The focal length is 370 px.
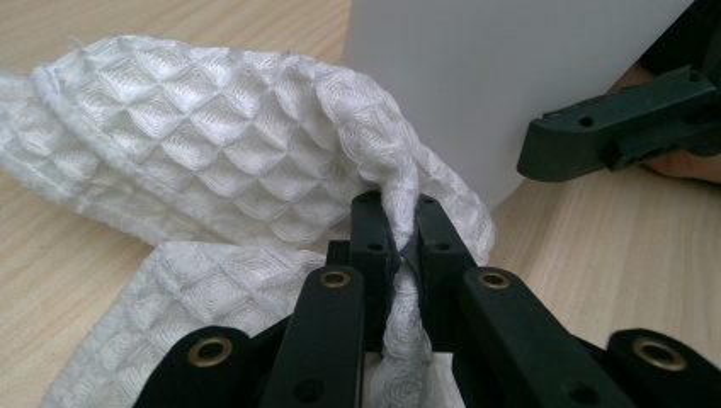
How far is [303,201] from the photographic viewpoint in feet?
0.35

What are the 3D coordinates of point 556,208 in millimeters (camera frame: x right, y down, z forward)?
(95, 2, 178)

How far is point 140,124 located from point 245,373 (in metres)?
0.07

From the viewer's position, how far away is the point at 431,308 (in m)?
0.08

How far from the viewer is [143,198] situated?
0.334ft

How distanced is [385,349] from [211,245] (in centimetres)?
6.4

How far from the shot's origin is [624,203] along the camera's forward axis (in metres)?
0.19

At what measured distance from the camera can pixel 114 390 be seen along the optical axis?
0.284 ft

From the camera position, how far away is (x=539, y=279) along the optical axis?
0.511 ft

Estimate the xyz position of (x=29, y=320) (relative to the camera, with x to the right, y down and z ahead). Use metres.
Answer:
(-0.104, 0.036, 0.115)

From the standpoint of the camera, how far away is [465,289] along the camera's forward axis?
0.227 ft

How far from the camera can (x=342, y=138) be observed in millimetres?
91

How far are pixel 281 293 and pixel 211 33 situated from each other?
161 mm

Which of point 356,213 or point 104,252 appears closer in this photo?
point 356,213

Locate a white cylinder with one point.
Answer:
(475, 77)

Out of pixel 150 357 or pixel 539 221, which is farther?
pixel 539 221

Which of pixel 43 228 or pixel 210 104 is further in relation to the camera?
pixel 43 228

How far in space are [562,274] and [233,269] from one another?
0.443 feet

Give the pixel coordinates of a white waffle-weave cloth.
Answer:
[211, 153]
